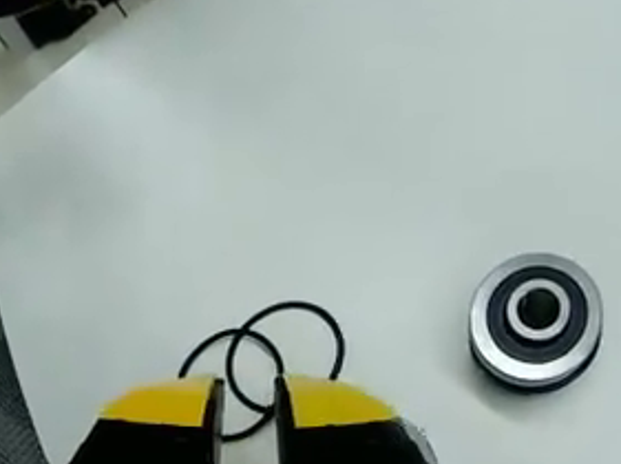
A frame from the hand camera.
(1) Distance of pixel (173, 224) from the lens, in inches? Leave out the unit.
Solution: 8.7
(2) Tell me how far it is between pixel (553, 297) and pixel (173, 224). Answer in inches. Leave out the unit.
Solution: 6.7
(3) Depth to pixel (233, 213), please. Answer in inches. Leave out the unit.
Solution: 8.4
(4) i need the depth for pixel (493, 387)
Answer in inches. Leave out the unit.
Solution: 5.2
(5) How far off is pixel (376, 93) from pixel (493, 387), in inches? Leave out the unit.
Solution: 6.2
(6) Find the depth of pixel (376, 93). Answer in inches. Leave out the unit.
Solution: 9.2
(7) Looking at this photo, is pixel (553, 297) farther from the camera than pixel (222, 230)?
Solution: no
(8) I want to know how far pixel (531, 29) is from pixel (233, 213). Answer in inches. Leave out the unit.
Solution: 7.5
